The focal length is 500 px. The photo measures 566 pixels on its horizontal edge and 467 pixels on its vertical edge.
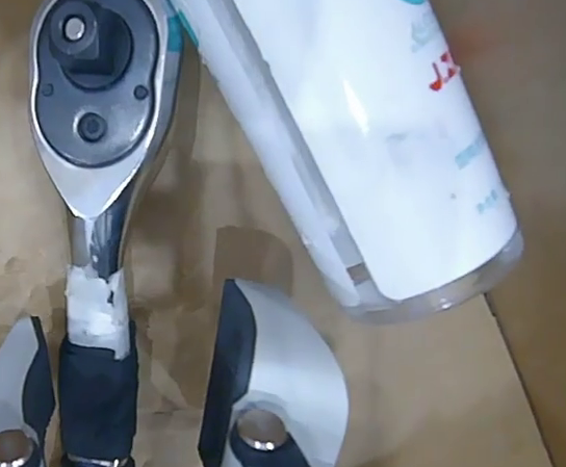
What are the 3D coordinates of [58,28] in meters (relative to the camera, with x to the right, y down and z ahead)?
(-0.043, -0.040, 0.095)

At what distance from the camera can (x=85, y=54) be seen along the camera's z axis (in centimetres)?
9.5

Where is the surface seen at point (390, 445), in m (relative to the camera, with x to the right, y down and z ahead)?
(0.032, 0.065, 0.156)

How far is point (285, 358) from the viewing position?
9.8 centimetres

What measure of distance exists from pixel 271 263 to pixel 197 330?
0.027m

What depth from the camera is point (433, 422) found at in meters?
0.157

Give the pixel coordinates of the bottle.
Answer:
(319, 63)

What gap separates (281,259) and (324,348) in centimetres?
3.9

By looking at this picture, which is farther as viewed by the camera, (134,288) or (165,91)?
(134,288)

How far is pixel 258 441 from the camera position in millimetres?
81

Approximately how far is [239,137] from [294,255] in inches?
1.34

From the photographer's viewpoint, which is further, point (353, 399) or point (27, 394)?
point (353, 399)

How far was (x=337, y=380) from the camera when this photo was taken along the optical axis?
0.324 feet

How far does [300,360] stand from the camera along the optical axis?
0.325ft

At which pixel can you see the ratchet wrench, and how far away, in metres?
[99, 72], 0.098 metres

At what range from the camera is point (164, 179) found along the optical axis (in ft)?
0.423

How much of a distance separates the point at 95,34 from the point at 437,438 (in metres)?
0.144

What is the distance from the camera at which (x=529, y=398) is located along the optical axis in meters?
0.171
